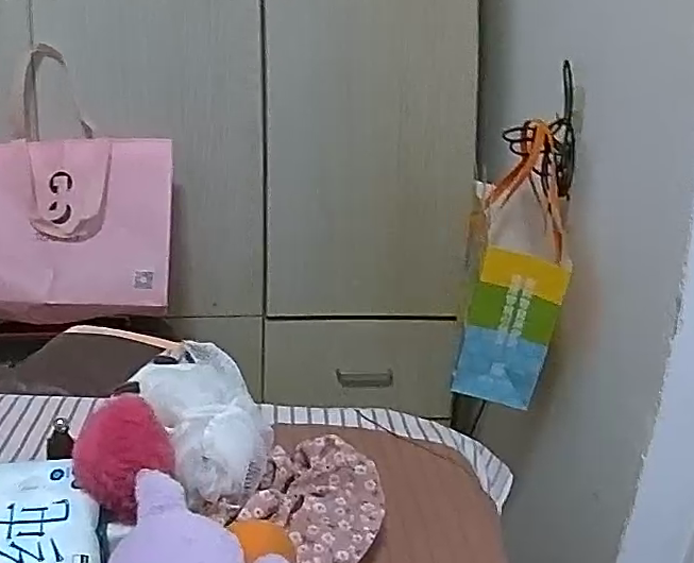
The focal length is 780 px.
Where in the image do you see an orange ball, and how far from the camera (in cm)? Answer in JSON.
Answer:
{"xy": [261, 540], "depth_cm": 35.5}

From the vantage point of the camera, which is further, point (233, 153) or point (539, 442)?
point (233, 153)

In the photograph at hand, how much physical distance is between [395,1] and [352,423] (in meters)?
0.870

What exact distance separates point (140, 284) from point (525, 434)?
58.5 cm

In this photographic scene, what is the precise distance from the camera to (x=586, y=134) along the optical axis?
95.0 centimetres

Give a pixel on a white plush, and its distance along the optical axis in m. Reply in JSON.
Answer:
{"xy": [208, 415], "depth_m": 0.423}

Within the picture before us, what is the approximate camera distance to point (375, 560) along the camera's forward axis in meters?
0.420

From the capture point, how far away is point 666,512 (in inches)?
30.24

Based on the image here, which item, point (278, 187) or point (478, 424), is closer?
point (278, 187)

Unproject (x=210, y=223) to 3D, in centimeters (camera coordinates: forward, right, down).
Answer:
(126.6, -21.4, -9.5)

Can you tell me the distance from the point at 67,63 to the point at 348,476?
0.953 m

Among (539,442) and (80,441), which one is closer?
(80,441)

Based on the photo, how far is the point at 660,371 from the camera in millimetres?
746

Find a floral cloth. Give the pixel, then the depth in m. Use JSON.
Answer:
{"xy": [325, 500], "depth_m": 0.411}

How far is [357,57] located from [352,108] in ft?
0.279

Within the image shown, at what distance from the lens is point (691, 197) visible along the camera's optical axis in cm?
70.4

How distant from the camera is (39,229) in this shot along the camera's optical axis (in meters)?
1.093

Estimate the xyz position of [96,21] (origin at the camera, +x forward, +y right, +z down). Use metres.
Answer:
(1.151, -0.359, -0.420)

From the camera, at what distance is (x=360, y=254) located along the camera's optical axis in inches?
52.67

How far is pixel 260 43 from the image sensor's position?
1215 mm
